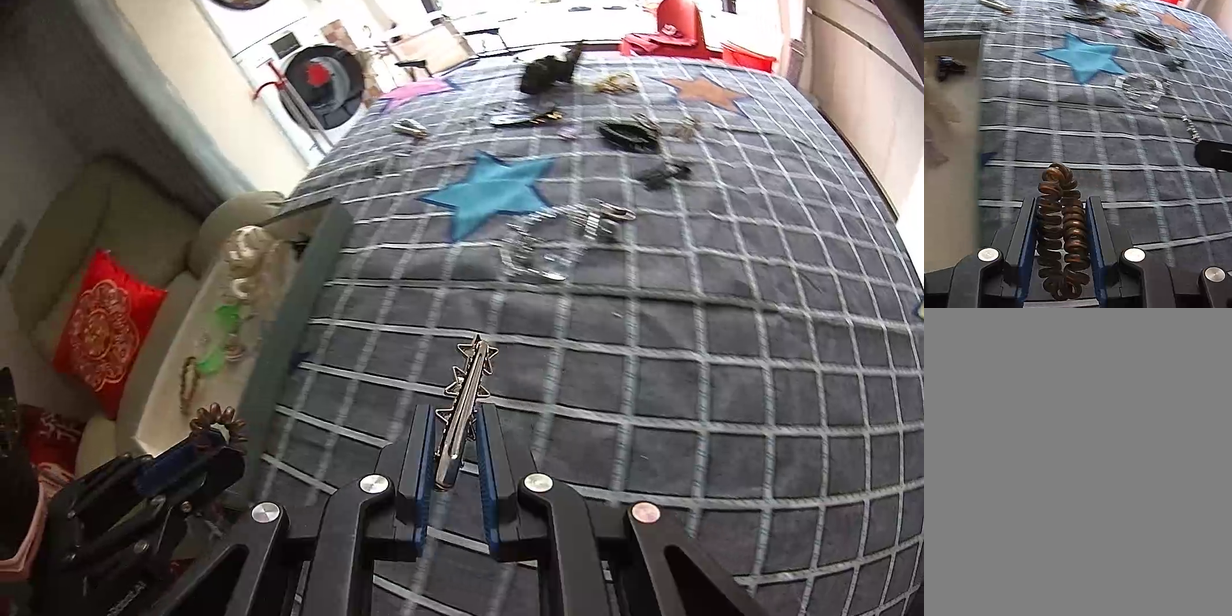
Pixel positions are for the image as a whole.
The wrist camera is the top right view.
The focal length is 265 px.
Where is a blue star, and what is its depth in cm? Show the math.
Pixel: (1083, 58)
Opposite edges: (1043, 50), (1126, 72)
Size in the image = √((1126 - 1043)² + (72 - 50)²) = 86 px
True size ≈ 11.9 cm
Distance = focal length × true size / size in the image = 265 × 11.9 / 86 = 36.7 cm
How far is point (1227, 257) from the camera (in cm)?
19.0
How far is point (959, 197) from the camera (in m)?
0.192
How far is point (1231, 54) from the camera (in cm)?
51.2
